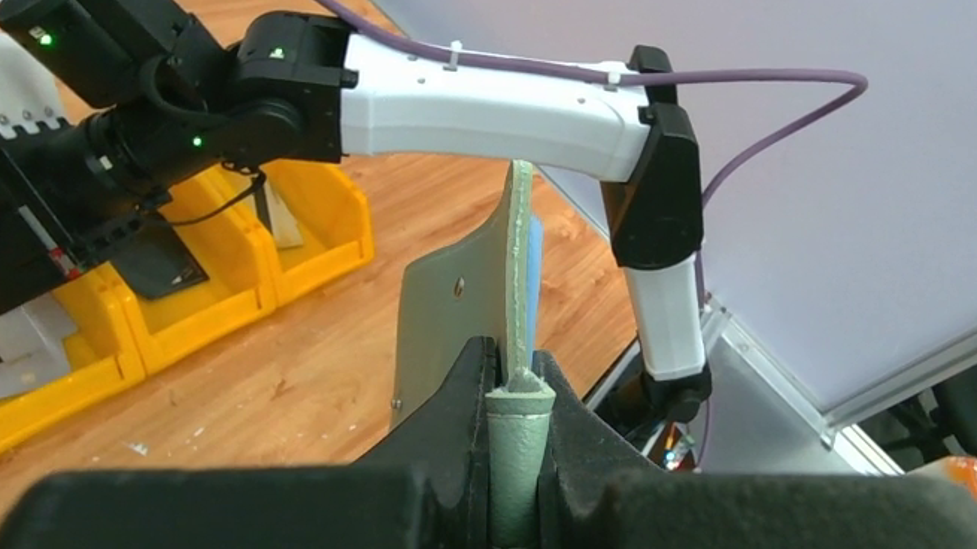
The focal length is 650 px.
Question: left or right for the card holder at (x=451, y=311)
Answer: Left, judging by the image.

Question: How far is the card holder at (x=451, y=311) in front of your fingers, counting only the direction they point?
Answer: That'd be 2.6 cm.

